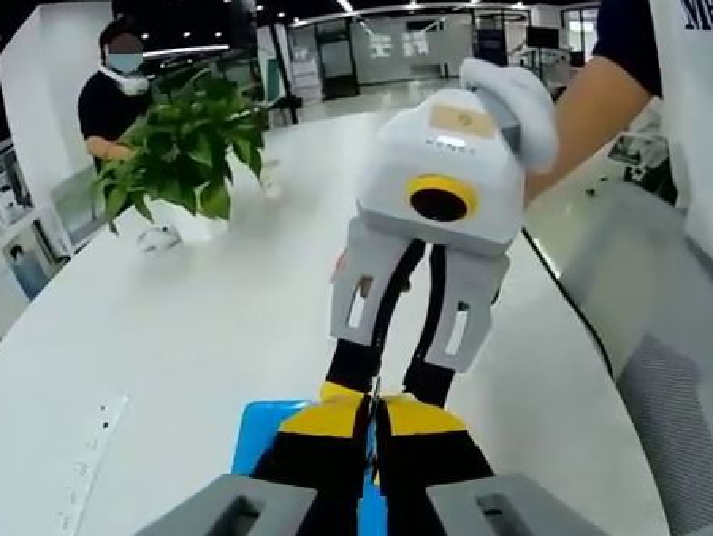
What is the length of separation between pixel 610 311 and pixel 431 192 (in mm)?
356

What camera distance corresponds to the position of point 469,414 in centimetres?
28.1

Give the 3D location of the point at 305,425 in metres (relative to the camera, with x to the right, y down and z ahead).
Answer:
(-0.016, 0.047, 0.091)

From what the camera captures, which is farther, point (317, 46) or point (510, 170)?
point (317, 46)

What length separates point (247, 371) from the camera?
36.8cm

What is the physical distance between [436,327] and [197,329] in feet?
1.310

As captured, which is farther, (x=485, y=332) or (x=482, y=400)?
(x=482, y=400)

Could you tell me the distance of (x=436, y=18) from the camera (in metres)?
4.733

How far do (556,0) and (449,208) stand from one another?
23.309 feet

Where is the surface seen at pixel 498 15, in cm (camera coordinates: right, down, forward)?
(261.3, -466.5, 447.8)

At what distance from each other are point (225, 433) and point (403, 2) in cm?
667.8

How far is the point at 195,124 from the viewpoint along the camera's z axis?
48.4 centimetres

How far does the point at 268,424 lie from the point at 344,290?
191mm

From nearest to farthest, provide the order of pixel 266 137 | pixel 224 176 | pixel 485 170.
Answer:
pixel 485 170
pixel 224 176
pixel 266 137

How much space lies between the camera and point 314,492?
0.059 meters

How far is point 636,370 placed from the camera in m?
0.259

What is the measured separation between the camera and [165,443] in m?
0.288

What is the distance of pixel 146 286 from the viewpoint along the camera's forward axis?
560 mm

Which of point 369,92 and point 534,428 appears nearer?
point 534,428

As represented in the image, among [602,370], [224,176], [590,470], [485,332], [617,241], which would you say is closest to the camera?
[485,332]

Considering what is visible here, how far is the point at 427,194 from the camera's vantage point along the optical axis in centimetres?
11.7

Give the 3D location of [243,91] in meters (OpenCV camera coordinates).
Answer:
(-0.235, -0.356, 0.586)

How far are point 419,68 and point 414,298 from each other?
6.194 m
